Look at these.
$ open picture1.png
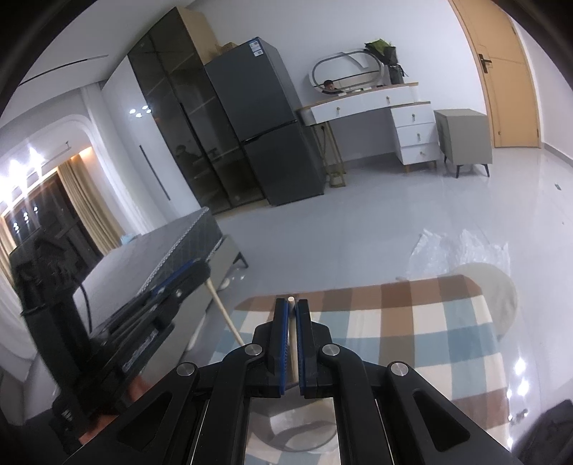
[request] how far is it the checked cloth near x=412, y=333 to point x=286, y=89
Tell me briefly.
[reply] ~67.6 in
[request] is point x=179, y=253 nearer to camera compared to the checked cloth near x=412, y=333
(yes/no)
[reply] no
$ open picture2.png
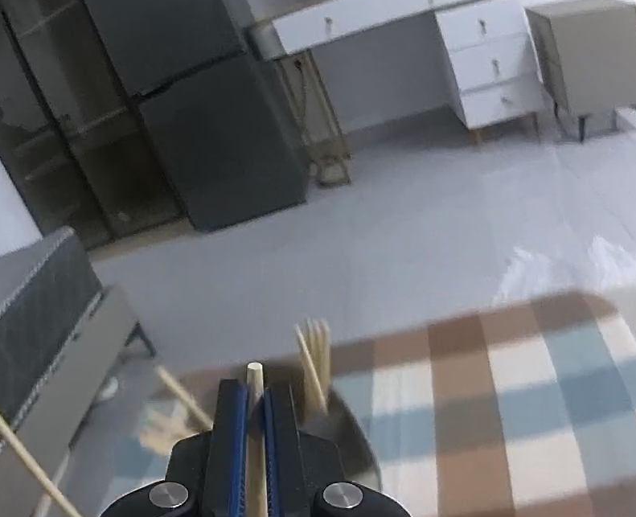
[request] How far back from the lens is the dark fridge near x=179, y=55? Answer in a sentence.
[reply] The depth is 64.9 in.
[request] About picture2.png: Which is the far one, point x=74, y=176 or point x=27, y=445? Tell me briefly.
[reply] Farther: point x=74, y=176
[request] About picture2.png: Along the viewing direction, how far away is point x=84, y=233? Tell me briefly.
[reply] Somewhere near 86.3 in.
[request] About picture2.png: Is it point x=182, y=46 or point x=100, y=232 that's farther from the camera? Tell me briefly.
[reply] Point x=100, y=232, I'd say.
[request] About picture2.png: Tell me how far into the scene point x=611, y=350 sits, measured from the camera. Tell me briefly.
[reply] Around 17.0 in.
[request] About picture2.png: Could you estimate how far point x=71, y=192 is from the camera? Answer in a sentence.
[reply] The camera is 81.8 in from point x=71, y=192.
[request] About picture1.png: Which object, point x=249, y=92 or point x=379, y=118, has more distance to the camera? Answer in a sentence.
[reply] I'd go with point x=379, y=118.
